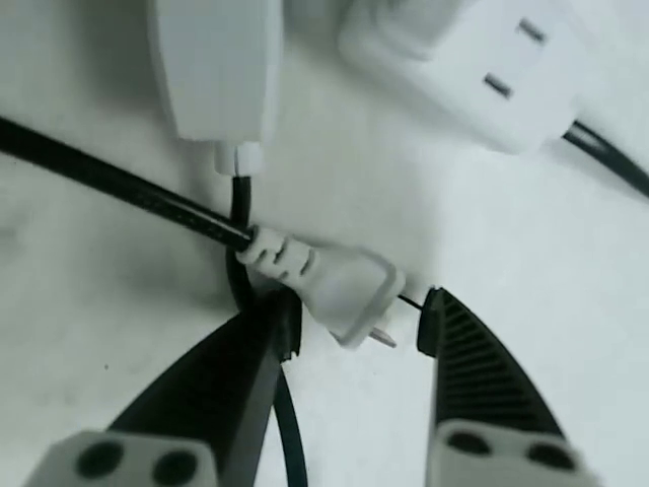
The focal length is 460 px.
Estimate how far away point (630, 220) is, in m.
0.141
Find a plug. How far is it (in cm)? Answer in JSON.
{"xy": [348, 286], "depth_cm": 11.3}
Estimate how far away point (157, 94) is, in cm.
10.0
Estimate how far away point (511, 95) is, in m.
0.097
